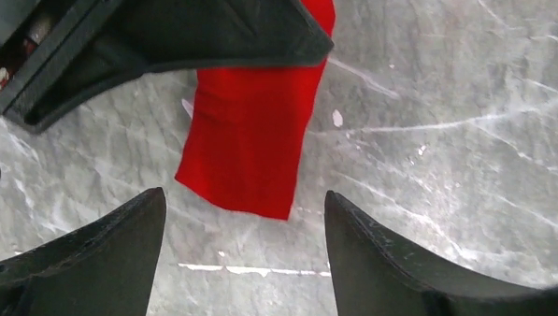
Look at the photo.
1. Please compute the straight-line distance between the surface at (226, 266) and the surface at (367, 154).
10 centimeters.
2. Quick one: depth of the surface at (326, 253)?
22 centimeters.
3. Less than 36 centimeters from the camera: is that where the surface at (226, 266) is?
Yep.
